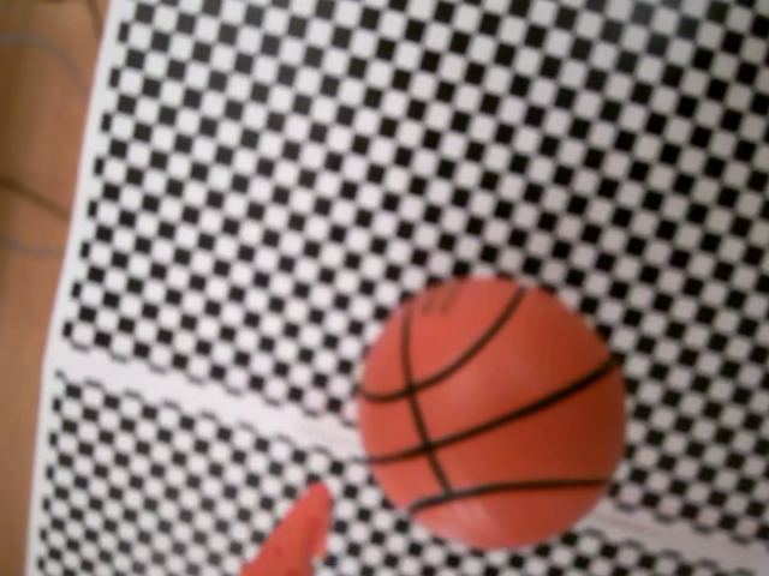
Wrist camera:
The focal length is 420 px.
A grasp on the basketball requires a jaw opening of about 53 millimeters.
